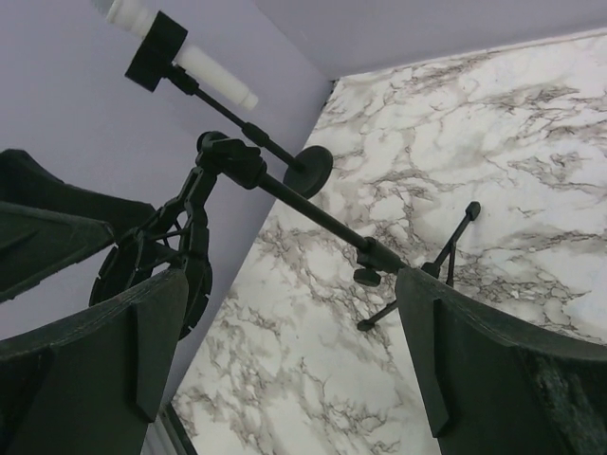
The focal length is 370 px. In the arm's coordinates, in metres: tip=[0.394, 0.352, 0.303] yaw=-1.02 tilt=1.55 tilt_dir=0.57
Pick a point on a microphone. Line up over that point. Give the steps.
Microphone: pixel (129, 14)
Going straight down, the gripper lands at: (515, 403)
Offset right in the picture ~ -0.179 m
Offset up in the picture ~ 0.383 m
Picture right, in the arm's axes = (cos(yaw), sin(yaw)) = (cos(-1.02), sin(-1.02)) = (0.523, -0.852)
Picture up, in the arm's axes = (-sin(yaw), cos(yaw)) = (0.852, 0.523)
Move = offset right * picture right + offset up * picture up = -0.179 * (0.523, -0.852) + 0.383 * (0.852, 0.523) = (0.233, 0.353) m
Goal = tip + move = (0.394, 0.352) + (0.233, 0.353) = (0.627, 0.705) m
Distance to move = sqrt(0.233**2 + 0.353**2) = 0.423 m
Lined up before the move (within 0.02 m)? 0.423 >= 0.02, so no
